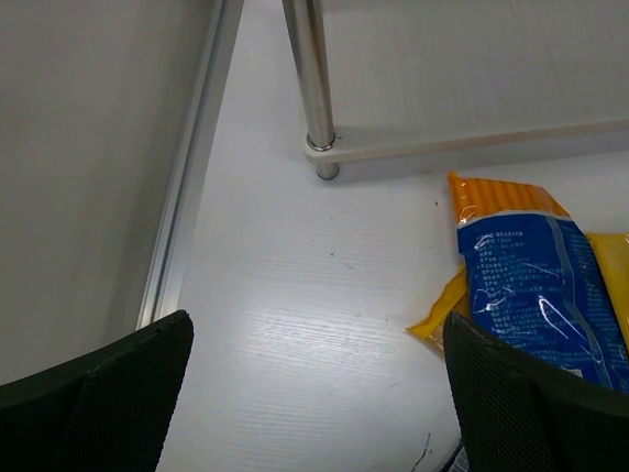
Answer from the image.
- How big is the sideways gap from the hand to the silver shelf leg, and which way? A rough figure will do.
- 1 cm left.
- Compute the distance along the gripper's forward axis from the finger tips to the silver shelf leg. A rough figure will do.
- 24 cm.
